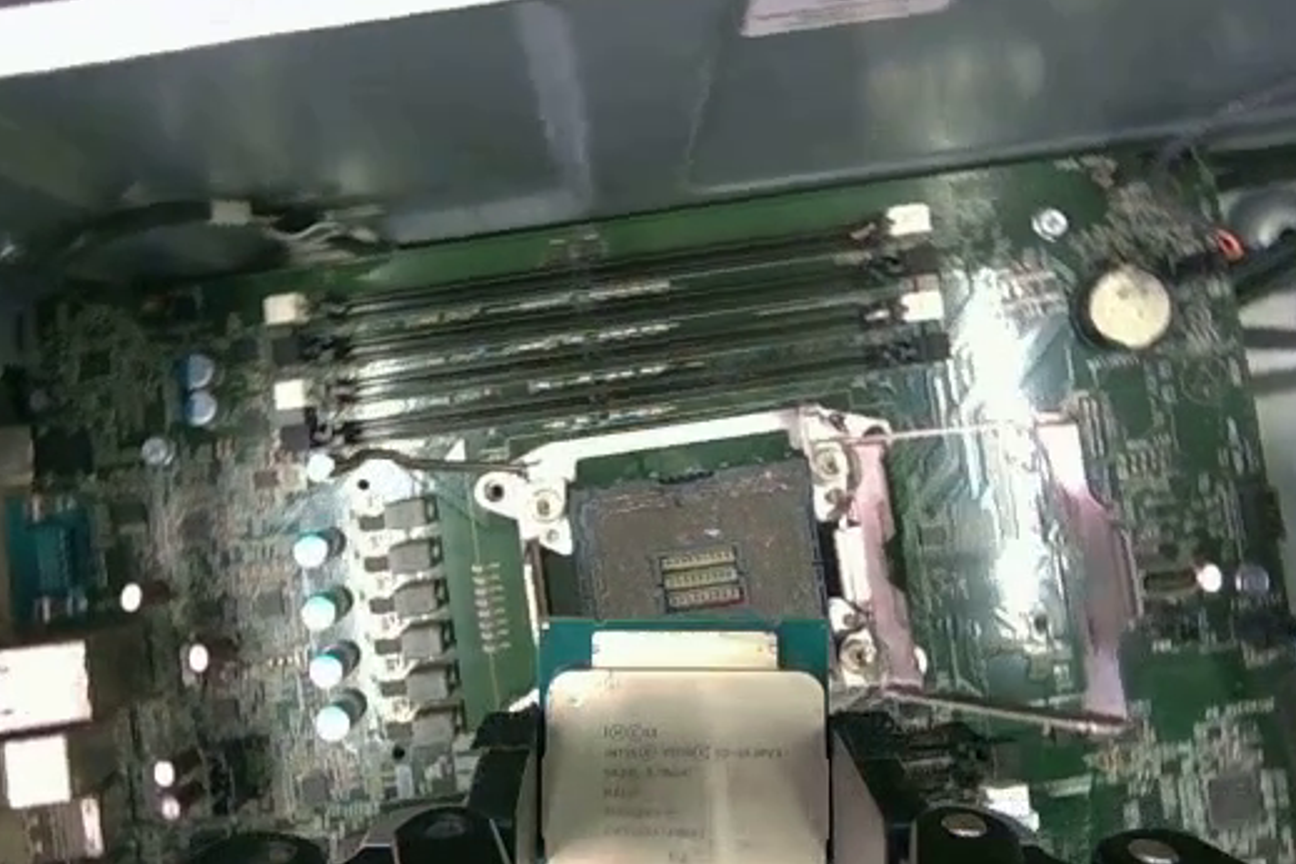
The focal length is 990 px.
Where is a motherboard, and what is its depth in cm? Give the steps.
Position in the image: (937, 415)
Endpoints: (14, 594), (1277, 512)
Apparent size = √((1277 - 14)² + (594 - 512)²) = 1266 px
Real size ≈ 30.7 cm
Distance from the camera = focal length × real size / apparent size = 990 × 30.7 / 1266 = 24.0 cm
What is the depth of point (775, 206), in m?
0.246
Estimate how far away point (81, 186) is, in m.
0.171
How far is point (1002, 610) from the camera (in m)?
0.243
